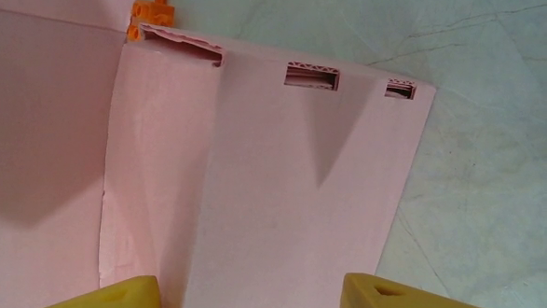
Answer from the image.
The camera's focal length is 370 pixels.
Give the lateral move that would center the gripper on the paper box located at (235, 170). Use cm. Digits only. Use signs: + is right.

-0.4

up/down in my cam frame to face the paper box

up

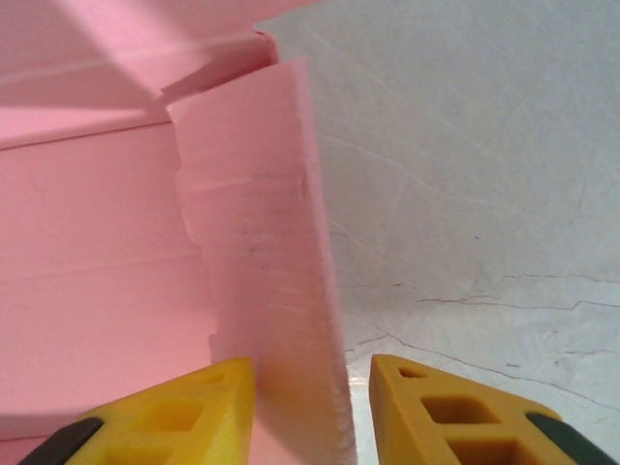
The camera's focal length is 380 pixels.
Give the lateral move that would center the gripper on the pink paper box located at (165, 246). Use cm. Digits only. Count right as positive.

-4.7

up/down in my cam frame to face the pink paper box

up

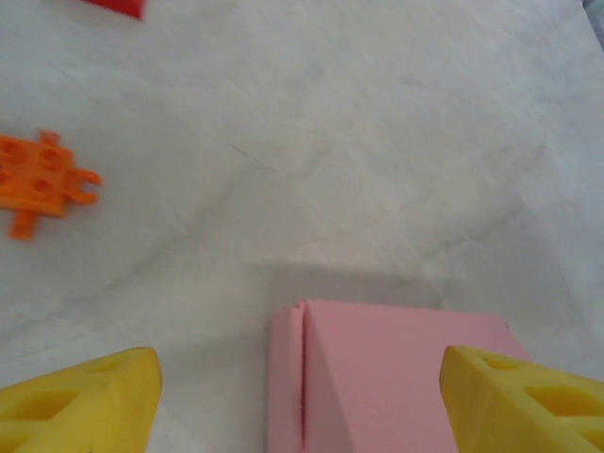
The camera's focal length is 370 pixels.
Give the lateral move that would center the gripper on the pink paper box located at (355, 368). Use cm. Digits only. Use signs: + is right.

2.6

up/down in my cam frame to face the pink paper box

down

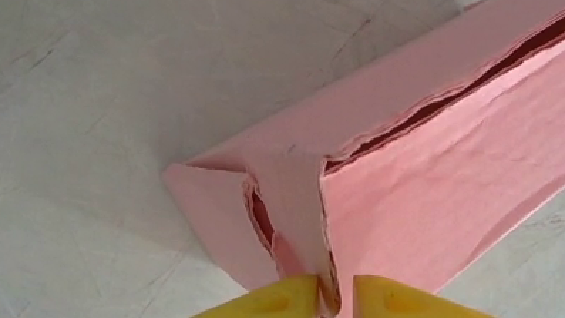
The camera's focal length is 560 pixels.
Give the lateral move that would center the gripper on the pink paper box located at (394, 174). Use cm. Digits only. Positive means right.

1.2

